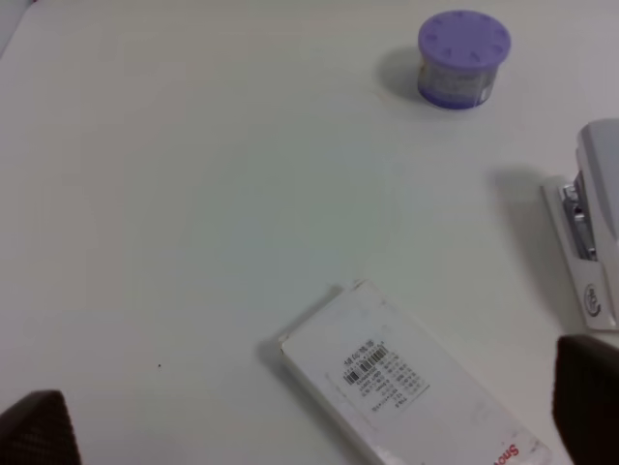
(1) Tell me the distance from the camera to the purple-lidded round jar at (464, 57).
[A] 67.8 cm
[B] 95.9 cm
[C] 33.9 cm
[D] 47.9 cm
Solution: [D] 47.9 cm
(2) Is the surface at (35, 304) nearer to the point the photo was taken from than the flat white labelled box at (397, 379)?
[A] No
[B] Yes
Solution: [A] No
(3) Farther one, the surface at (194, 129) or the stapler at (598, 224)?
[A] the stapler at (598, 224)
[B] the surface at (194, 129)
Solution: [B] the surface at (194, 129)
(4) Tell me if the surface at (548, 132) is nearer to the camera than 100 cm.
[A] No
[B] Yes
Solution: [B] Yes
